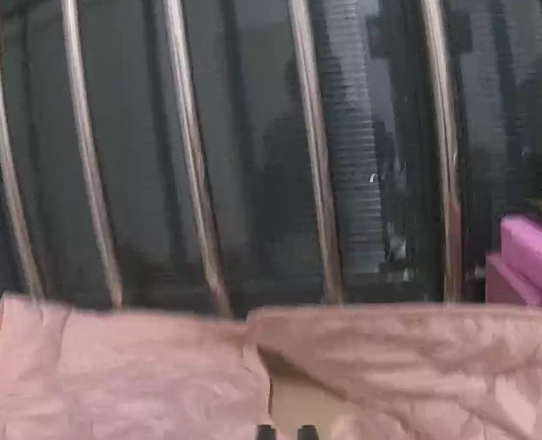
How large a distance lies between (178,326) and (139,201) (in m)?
0.166

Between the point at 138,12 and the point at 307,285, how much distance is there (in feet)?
1.359

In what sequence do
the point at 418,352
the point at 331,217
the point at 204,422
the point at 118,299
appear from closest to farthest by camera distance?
1. the point at 418,352
2. the point at 204,422
3. the point at 331,217
4. the point at 118,299

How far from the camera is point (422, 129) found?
0.515 metres

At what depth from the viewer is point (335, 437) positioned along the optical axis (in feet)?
0.963

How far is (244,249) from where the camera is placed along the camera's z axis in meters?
0.552

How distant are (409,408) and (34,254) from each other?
1.682ft

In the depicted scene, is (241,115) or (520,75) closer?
(520,75)

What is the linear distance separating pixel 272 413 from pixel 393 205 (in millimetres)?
318

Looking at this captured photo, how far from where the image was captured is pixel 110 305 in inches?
23.32

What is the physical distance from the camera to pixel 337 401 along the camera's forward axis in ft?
1.157

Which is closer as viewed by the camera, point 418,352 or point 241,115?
point 418,352

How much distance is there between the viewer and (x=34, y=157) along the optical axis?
59.0 cm

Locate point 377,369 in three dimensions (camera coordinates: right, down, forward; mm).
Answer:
(76, 104, 312)

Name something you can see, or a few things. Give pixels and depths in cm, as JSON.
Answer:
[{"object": "bed cover", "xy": [503, 392], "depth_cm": 24.6}]

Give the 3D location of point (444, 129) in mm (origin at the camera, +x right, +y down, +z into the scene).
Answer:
(173, -99, 449)

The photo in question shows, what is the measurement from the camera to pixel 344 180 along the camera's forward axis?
0.572m

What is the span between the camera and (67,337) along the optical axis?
1.698ft
